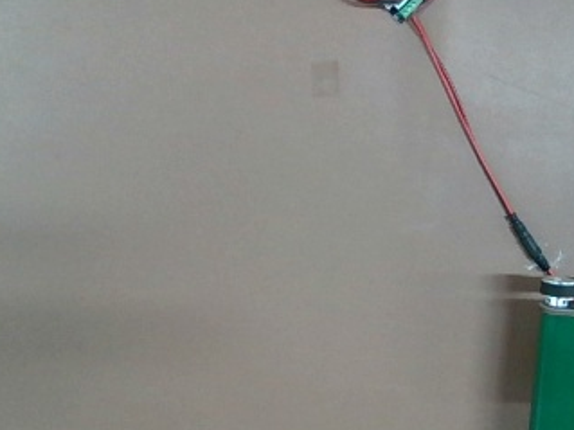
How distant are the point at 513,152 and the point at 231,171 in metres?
0.246

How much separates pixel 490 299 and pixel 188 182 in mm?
286

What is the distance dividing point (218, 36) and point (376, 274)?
245 millimetres

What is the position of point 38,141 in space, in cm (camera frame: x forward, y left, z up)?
(60.1, 21.1, 6.3)

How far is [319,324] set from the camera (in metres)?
0.618

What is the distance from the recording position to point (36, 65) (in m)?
0.594

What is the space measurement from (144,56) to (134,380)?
28.3cm

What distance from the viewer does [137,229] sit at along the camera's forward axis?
23.98 inches

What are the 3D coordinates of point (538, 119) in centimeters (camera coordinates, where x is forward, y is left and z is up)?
(59.6, -21.9, 8.3)

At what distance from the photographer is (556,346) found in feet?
1.808

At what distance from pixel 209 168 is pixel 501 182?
0.254 meters

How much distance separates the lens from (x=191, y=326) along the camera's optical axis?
0.619 meters

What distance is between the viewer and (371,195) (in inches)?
23.81

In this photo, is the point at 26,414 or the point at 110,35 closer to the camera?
the point at 110,35

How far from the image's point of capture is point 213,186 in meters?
0.604

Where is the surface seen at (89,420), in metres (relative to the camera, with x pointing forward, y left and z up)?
(0.629, 0.176, -0.183)

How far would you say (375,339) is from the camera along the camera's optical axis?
2.033ft

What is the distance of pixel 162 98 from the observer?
23.47 inches

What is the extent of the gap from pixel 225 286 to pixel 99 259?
111 mm
